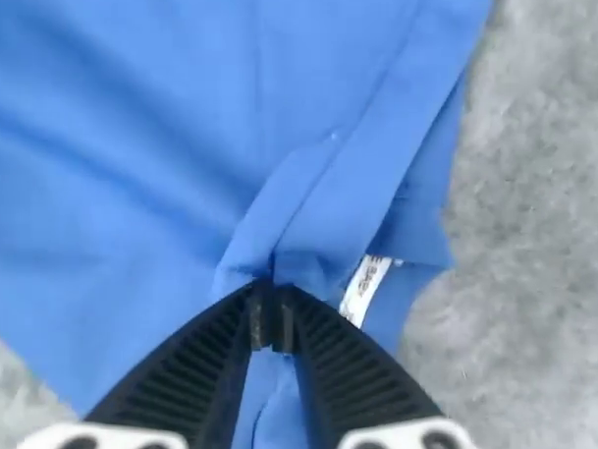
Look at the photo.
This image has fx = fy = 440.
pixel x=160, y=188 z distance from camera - 0.14 m.
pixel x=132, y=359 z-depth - 0.15 m.
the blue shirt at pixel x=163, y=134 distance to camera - 0.13 m.
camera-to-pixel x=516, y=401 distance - 0.19 m.
